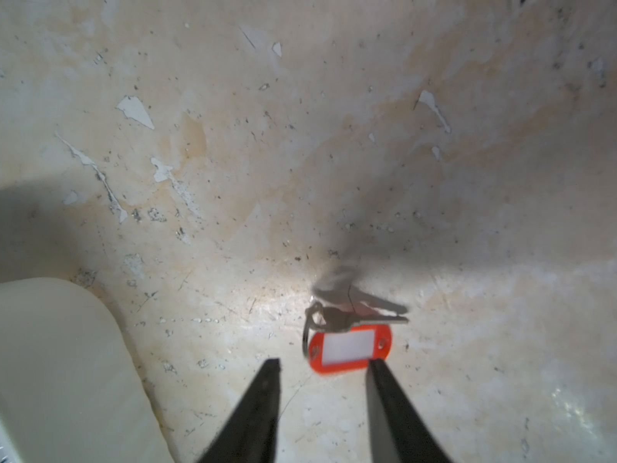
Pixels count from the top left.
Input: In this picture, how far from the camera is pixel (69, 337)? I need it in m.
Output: ~0.128 m
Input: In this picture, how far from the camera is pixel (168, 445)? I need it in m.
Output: ~0.184 m
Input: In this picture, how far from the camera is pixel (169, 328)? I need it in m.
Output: ~0.162 m
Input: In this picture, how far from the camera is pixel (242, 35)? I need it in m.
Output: ~0.117 m
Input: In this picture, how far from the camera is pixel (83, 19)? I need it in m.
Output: ~0.126 m
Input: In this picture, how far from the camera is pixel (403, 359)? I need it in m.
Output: ~0.144 m
